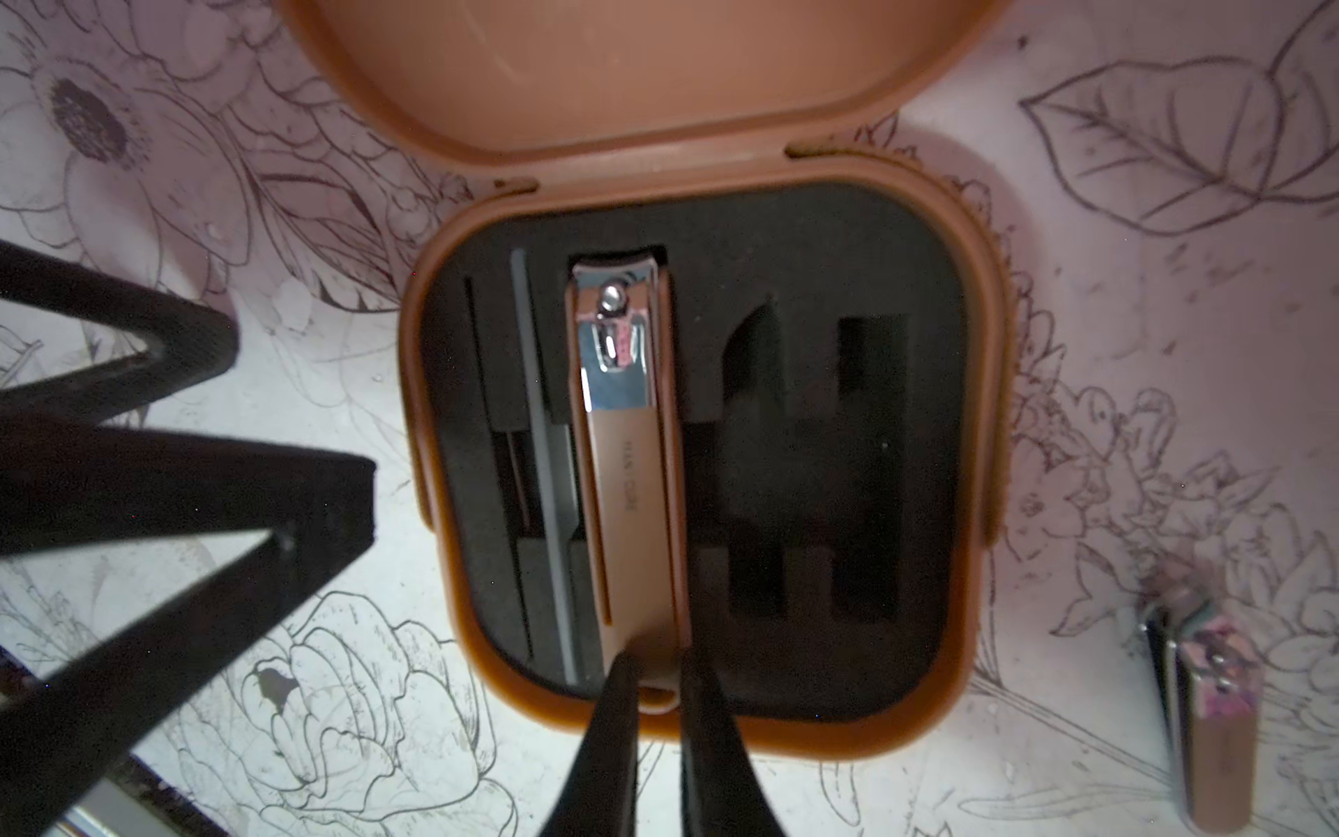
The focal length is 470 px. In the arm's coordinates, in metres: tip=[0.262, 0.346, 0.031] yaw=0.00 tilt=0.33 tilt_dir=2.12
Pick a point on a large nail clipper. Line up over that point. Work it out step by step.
Large nail clipper: at (623, 434)
Going straight down, the gripper lands at: (662, 676)
Error right in the image: about -0.007 m
Error up in the image: about 0.047 m
Image right, in the arm's axes = (cos(yaw), sin(yaw)) = (cos(0.00), sin(0.00)) = (1.000, 0.000)
Image up, in the arm's axes = (-sin(yaw), cos(yaw)) = (0.000, 1.000)
Move = error right * image right + error up * image up = -0.007 * (1.000, 0.000) + 0.047 * (0.000, 1.000) = (-0.007, 0.047) m
Target = tip + move = (0.262, 0.346) + (-0.007, 0.047) = (0.255, 0.393) m
Length of the move = sqrt((-0.007)^2 + 0.047^2) = 0.048 m
Lined up before moving (within 0.02 m)? 0.048 >= 0.02, so no
